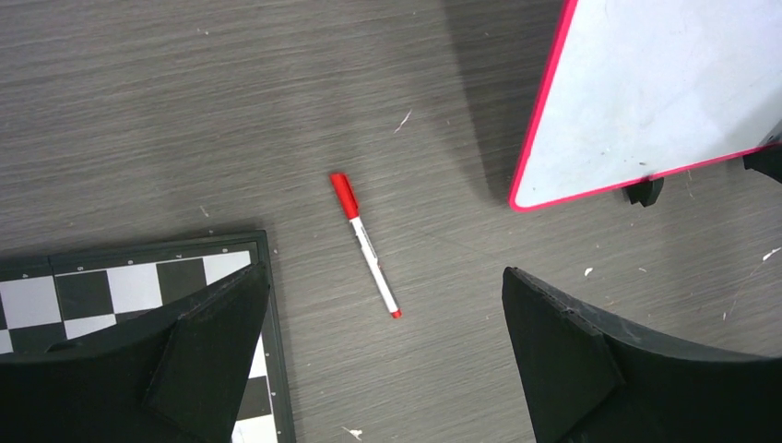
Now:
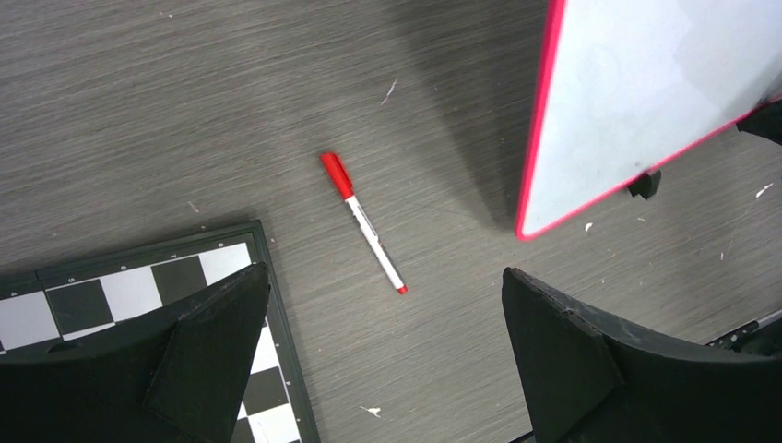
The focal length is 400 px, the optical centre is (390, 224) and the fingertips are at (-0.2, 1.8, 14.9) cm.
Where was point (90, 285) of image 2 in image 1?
[97, 275]
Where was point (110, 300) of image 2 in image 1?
[113, 291]
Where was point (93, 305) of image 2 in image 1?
[97, 295]
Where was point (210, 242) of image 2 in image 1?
[215, 246]
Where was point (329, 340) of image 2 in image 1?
[319, 355]
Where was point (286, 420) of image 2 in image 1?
[267, 431]
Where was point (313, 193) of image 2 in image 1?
[319, 210]
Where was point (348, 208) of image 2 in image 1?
[352, 228]
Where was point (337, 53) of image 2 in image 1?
[358, 80]
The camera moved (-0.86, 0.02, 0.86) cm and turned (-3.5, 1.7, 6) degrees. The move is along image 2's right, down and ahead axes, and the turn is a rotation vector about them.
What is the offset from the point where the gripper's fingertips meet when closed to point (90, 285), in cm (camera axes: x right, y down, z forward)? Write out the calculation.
In image 1: (97, 275)
Lens distortion: small
Corrected for the turn = (97, 275) rotated by (3.5, -1.7, -6) degrees = (87, 283)
Disparity in x = 87 - 90 = -3 px, too small to triangulate
Depth ≈ 29.2 cm
Right of the camera ≈ -22.2 cm
Down from the camera ≈ 4.6 cm
From the fingertips = (right, down, depth) - fingertips = (-22.2, 4.6, 29.2) - (-0.2, 1.8, 14.9) = (-22.0, 2.8, 14.3) cm
Would closing now pinch that exact spot? no
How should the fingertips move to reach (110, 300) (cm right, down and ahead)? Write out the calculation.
In image 1: (113, 291)
Lens distortion: small
Corrected for the turn = (113, 291) rotated by (3.5, -1.7, -6) degrees = (106, 297)
Disparity in x = 106 - 110 = -4 px, too small to triangulate
Depth ≈ 29.6 cm
Right of the camera ≈ -21.1 cm
Down from the camera ≈ 5.7 cm
From the fingertips = (right, down, depth) - fingertips = (-21.1, 5.7, 29.6) - (-0.2, 1.8, 14.9) = (-20.9, 3.9, 14.7) cm
Would closing now pinch that exact spot? no
